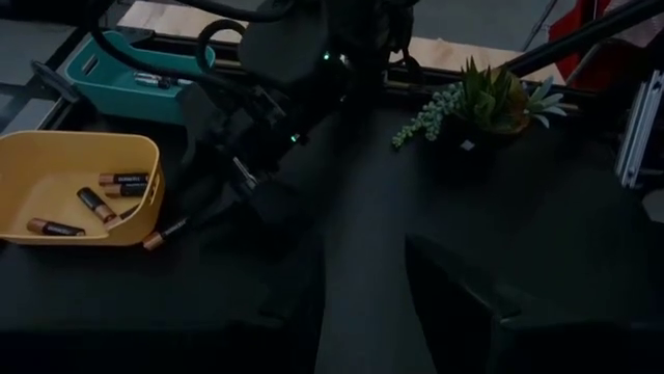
[request] Taking depth into account, what's the distance between the spot at pixel (115, 219) and the spot at pixel (489, 36)?
[A] 234.0 cm
[B] 111.2 cm
[reply] A
[request] Can you tell how far the spot at pixel (371, 223) is from the camera?
[A] 59.5 cm
[B] 38.0 cm
[C] 93.1 cm
[reply] B
[request] Tell me how far it is between the spot at pixel (556, 208) and the spot at pixel (371, 223).
[A] 7.4 cm
[B] 13.3 cm
[C] 24.2 cm
[reply] C
[request] Am I right that the spot at pixel (115, 219) is closer to the camera than the spot at pixel (612, 189), or not?
[A] Yes
[B] No
[reply] A
[request] depth check: the spot at pixel (451, 76) vs the spot at pixel (556, 208), which is farther
[A] the spot at pixel (451, 76)
[B] the spot at pixel (556, 208)
[reply] A
[request] what depth is the spot at pixel (489, 36) at
[A] 348.1 cm
[B] 208.9 cm
[reply] B
